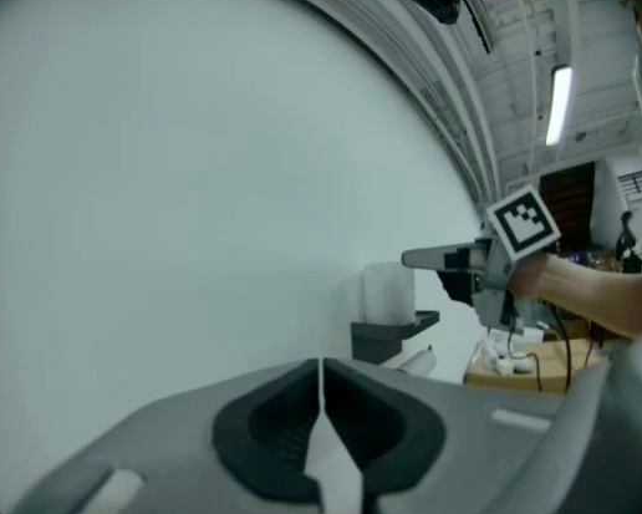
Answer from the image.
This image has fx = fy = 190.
Q: Which one is deeper in the image, the roll at x=386, y=290 or the holder at x=390, y=334?
A: roll
Q: Looking at this photo, is point x=319, y=273 farther from the camera than point x=163, y=168?
A: Yep
Q: how far between point x=385, y=274 and the roll at x=386, y=290
Measure in m.
A: 0.025
Q: Which is farther away in this picture, point x=199, y=131 or point x=395, y=233?
A: point x=395, y=233
